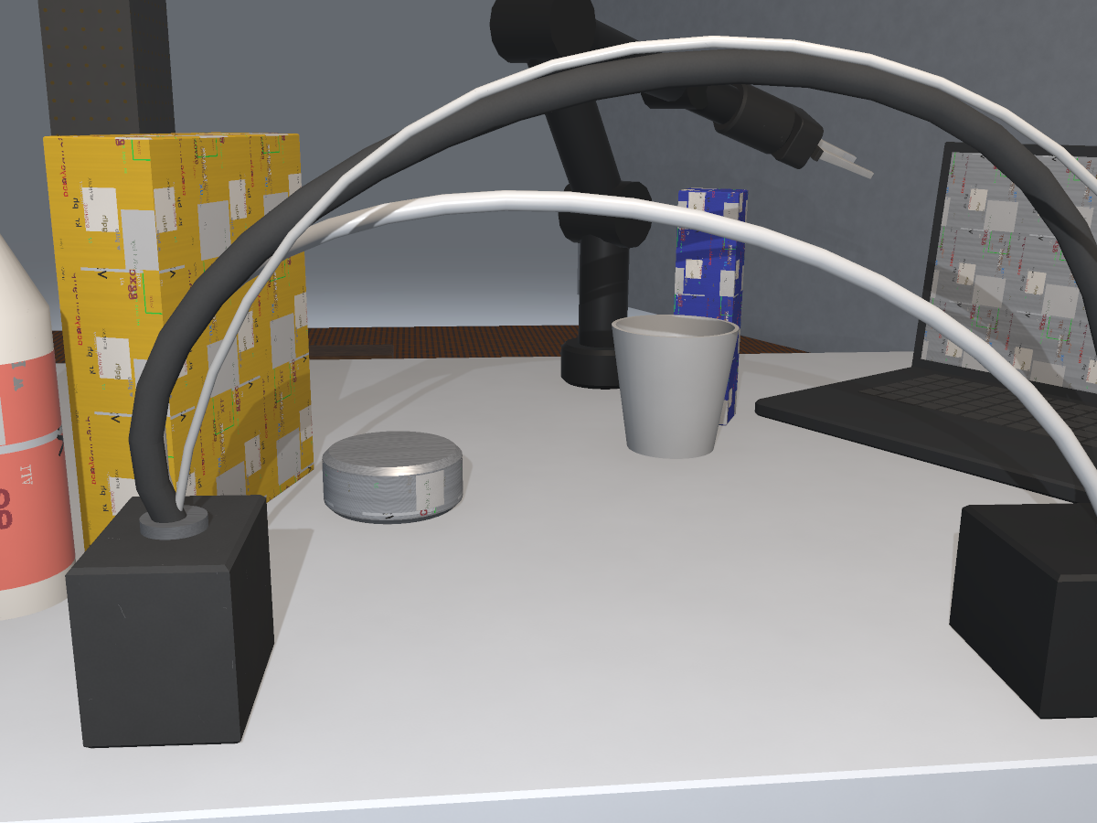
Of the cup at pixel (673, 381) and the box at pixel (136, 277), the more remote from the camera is the cup.
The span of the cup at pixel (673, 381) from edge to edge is 74 mm.
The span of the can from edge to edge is 82 mm.
